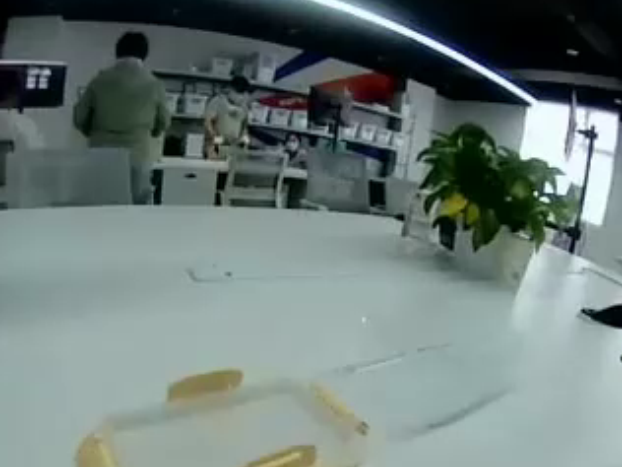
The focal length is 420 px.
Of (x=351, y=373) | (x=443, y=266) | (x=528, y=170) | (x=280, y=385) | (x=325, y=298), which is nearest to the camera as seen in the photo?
(x=280, y=385)

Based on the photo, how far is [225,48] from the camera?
6034 millimetres

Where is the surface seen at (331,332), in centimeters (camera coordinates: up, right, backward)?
(-11.3, 2.4, -47.1)

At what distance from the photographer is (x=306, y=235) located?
0.983m

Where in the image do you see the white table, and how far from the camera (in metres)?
[56,328], 0.369 metres

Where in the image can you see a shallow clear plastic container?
(223, 456)

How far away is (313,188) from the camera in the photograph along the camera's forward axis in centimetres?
286.9

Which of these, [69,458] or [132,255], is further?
[132,255]

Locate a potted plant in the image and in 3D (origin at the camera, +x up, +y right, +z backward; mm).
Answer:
(489,190), at (101, 372, -813)

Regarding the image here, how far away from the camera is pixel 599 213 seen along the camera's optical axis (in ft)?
15.902

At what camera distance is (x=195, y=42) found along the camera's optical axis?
18.944 feet

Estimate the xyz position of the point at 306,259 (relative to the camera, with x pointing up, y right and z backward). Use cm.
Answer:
(-4.8, -0.9, -77.9)

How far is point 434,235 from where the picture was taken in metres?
1.179

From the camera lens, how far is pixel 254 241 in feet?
2.817

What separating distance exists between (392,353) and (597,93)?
6501mm

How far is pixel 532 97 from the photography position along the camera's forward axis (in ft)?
19.164

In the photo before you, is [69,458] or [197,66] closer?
[69,458]

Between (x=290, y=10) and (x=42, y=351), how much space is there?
5.968 metres

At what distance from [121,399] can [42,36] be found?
641.4 centimetres

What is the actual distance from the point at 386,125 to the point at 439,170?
6.420 meters
